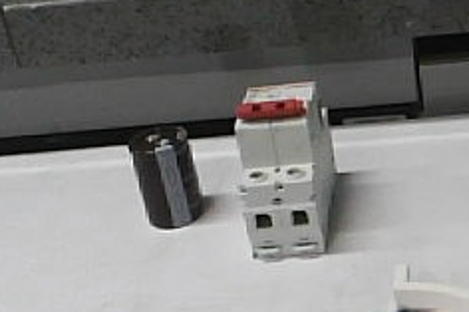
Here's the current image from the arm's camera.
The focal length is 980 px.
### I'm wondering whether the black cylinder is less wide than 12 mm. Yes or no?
No.

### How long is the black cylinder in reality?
50 mm.

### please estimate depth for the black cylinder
493 mm.

